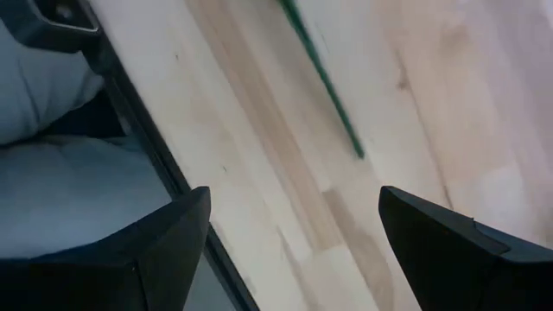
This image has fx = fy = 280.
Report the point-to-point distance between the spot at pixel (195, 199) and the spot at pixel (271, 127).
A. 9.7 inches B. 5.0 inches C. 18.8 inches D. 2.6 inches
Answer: B
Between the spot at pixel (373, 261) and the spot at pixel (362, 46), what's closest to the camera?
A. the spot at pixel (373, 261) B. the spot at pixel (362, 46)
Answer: B
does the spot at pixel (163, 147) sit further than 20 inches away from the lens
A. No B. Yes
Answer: A
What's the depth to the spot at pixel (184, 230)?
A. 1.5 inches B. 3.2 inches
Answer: B
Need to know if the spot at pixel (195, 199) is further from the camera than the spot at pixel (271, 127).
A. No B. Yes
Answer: A
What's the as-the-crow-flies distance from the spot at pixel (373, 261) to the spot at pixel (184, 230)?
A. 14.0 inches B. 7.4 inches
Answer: B
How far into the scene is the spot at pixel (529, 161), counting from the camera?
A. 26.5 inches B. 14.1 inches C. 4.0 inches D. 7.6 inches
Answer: D
